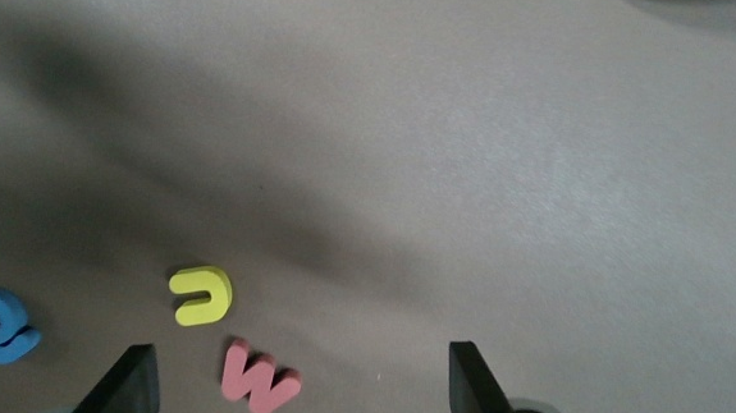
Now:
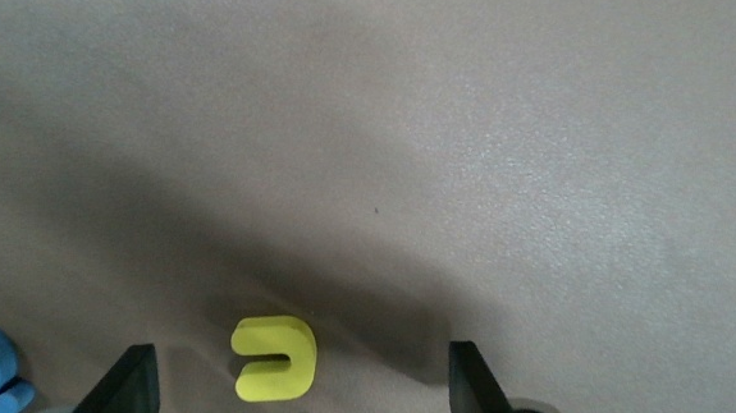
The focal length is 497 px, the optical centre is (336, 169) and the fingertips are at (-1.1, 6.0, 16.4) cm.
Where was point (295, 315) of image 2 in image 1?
[215, 264]
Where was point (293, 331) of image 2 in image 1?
[214, 276]
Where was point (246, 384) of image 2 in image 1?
[182, 314]
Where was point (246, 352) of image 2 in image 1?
[180, 291]
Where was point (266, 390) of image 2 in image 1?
[196, 317]
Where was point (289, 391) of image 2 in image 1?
[212, 316]
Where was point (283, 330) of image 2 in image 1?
[206, 275]
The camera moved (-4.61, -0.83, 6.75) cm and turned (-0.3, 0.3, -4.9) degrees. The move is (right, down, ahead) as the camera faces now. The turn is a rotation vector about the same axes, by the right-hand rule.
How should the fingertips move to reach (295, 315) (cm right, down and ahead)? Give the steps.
In image 1: (215, 264)
Lens distortion: small
Without the rotation = (215, 264) rotated by (0.3, -0.3, 4.9) degrees = (205, 251)
Parallax in x = 205 − 295 = -90 px
Pixels from centre = 205 − 336 = -131 px
Depth = (focal length × move right − pixels from centre × move ahead) ÷ parallax = (497 × (-4.61) − (-131) × 6.75) ÷ (-90) = (-2291.17 − (-884.25)) ÷ (-90) = -1406.92 ÷ (-90) = 15.6 cm
Right of the camera = (x − centre x) × depth ÷ focal length = (295 − 336) × 15.6 ÷ 497 = -1.3 cm
Down from the camera = (y − centre y) × depth ÷ focal length = (315 − 169) × 15.6 ÷ 497 = 4.6 cm
Offset = (right, down, depth) − fingertips = (-1.3, 4.6, 15.6) − (-1.1, 6.0, 16.4) = (-0.2, -1.4, -0.8) cm
Would the fingertips close on that exact spot? maybe
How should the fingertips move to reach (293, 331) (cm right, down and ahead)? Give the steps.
In image 1: (214, 276)
Lens distortion: small
Without the rotation = (214, 276) rotated by (0.3, -0.3, 4.9) degrees = (203, 263)
Parallax in x = 203 − 293 = -90 px
Pixels from centre = 203 − 336 = -133 px
Depth = (focal length × move right − pixels from centre × move ahead) ÷ parallax = (497 × (-4.61) − (-133) × 6.75) ÷ (-90) = (-2291.17 − (-897.75)) ÷ (-90) = -1393.42 ÷ (-90) = 15.5 cm
Right of the camera = (x − centre x) × depth ÷ focal length = (293 − 336) × 15.5 ÷ 497 = -1.3 cm
Down from the camera = (y − centre y) × depth ÷ focal length = (331 − 169) × 15.5 ÷ 497 = 5.1 cm
Offset = (right, down, depth) − fingertips = (-1.3, 5.1, 15.5) − (-1.1, 6.0, 16.4) = (-0.2, -0.9, -0.9) cm
Would the fingertips close on that exact spot? maybe
